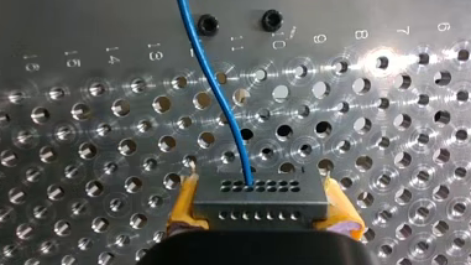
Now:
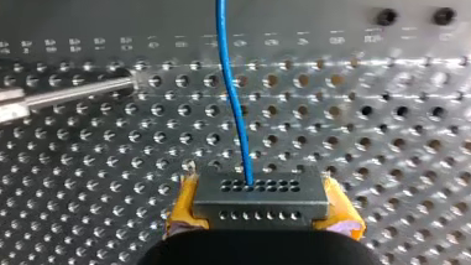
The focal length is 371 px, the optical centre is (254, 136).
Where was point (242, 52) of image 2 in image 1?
[39, 78]
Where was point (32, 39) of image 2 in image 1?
out of view
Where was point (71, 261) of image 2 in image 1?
out of view
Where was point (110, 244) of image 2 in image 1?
out of view
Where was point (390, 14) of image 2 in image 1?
[213, 21]
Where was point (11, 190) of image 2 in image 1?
out of view
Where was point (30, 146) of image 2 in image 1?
out of view
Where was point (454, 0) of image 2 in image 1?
[282, 2]
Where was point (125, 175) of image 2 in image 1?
out of view
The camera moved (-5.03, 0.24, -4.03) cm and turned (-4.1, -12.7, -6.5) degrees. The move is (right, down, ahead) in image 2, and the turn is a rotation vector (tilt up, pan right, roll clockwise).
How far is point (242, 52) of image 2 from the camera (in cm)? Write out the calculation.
In image 1: (39, 78)
Lens distortion: small
Corrected for the turn = (39, 78) rotated by (4.1, 12.7, 6.5) degrees = (144, 39)
Disparity in x = 144 - 242 = -98 px
Pixels from centre = 144 - 254 = -110 px
Depth = (focal length * move right - pixels from centre * move ahead) / disparity = (371 * (-5.03) - (-110) * (-4.03)) / (-98) = (-1866.13 - 443.3) / (-98) = -2309.43 / (-98) = 23.6 cm
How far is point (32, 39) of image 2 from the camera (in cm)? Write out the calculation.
In image 1: out of view, so can't triangulate
Depth by eye ≈ 26.8 cm
